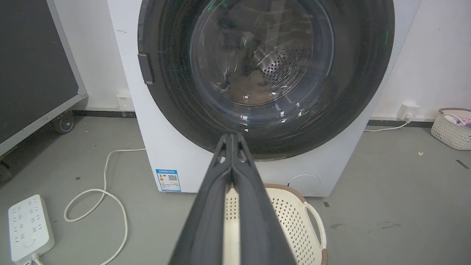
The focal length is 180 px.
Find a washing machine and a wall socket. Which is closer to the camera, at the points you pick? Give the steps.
Washing machine: at (265, 69), depth ≈ 44.3 cm
Wall socket: at (409, 108), depth ≈ 101.0 cm
Depths: 44.3 < 101.0
Closer to the camera: washing machine
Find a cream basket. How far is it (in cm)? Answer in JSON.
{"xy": [291, 207], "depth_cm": 52.1}
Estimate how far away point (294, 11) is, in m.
0.357
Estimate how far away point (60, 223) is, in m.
0.555
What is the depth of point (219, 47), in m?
0.408
